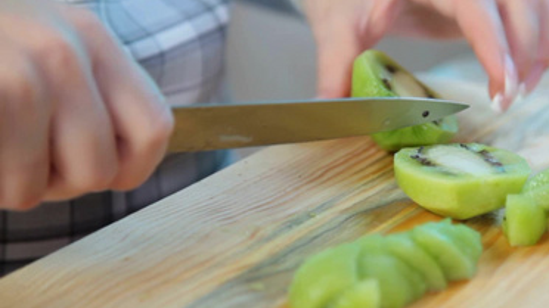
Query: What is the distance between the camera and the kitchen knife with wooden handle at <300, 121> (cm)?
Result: 68.8 cm from the camera.
